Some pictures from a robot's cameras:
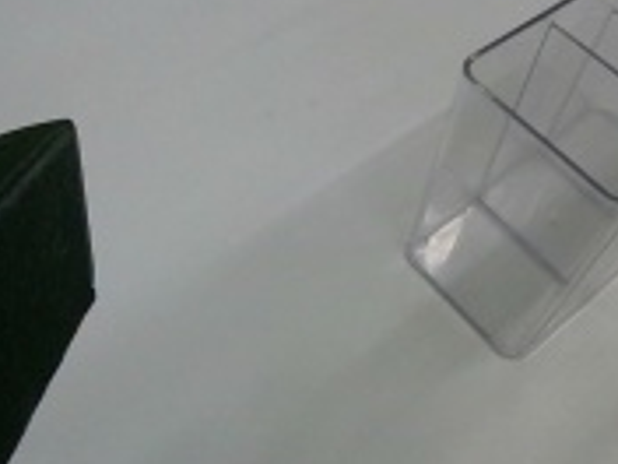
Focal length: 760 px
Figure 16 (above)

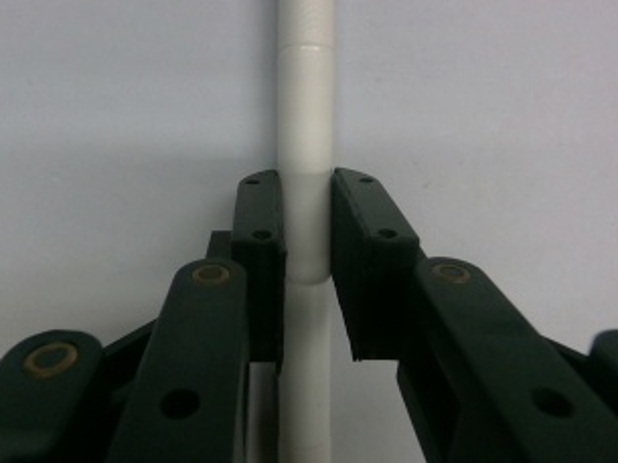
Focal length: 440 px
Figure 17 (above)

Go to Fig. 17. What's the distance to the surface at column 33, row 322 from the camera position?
100 mm.
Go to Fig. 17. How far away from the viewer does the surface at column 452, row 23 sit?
119 mm.
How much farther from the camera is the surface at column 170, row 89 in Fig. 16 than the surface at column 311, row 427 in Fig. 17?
239 mm.
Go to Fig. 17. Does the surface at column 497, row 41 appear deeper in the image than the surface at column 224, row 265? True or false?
True.
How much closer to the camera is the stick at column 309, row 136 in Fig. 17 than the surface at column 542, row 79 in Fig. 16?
162 mm.
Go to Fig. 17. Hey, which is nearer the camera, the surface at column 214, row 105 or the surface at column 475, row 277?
The surface at column 475, row 277.
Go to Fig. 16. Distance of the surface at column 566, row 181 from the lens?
202 mm.
